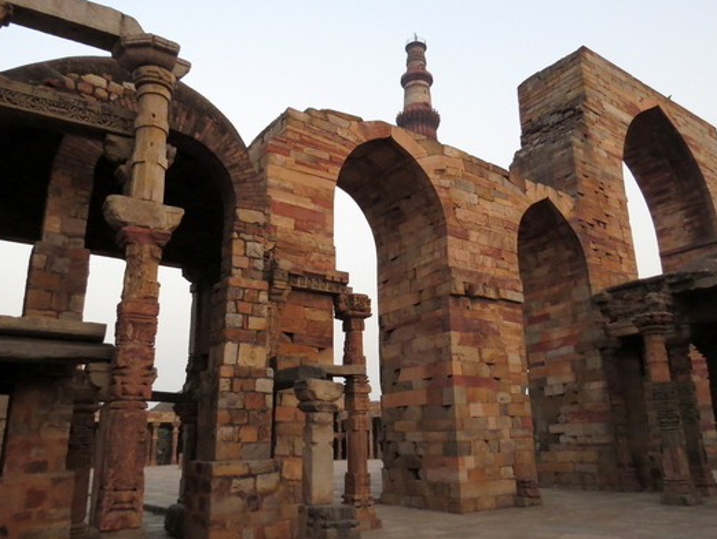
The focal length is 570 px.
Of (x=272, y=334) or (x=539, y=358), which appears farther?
(x=539, y=358)

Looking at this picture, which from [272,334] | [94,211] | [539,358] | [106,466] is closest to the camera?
[106,466]

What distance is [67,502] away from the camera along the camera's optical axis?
629cm

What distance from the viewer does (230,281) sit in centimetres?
729

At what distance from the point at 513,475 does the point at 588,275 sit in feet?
18.1

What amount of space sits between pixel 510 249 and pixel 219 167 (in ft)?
23.0

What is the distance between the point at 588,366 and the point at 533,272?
9.38ft

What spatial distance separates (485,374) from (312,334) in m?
3.92

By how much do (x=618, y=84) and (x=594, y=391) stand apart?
9445 millimetres

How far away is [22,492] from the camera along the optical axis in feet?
19.8

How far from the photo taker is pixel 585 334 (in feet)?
44.4

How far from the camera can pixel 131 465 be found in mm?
5340

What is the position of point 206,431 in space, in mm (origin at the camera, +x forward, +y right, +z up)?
(7035, -1847, -1967)

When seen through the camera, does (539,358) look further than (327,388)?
Yes

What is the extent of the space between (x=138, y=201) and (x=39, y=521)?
3.51 meters

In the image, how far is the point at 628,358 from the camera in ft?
43.7

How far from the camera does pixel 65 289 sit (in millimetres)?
6832

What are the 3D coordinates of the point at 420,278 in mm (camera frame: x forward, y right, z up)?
(11749, 1287, -183)

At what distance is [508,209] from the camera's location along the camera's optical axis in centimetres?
1266

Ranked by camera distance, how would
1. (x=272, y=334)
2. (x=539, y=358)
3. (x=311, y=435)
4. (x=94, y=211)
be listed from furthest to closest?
(x=539, y=358), (x=94, y=211), (x=272, y=334), (x=311, y=435)

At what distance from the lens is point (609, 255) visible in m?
14.5

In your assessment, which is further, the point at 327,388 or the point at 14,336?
the point at 327,388

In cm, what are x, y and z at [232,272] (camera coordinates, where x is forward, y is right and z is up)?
(735, -160, -4)
